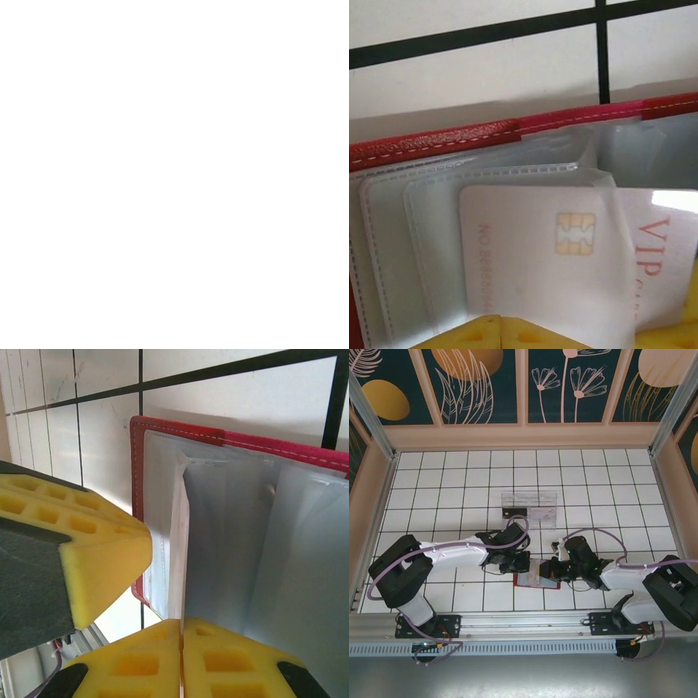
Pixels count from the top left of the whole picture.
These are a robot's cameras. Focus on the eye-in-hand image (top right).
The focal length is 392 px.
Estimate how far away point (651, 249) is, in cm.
9.0
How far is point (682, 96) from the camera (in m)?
0.117
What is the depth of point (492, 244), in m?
0.092
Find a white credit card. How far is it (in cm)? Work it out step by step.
Position in the image: (545, 251)
Opposite edges: (465, 273), (635, 272)
Span in pixels = √((635 − 465)² + (273 − 272)²) = 170 px
Actual span ≈ 4.0 cm
Distance from the camera = focal length × actual span / span in pixels = 392 × 4.0 / 170 = 9.2 cm
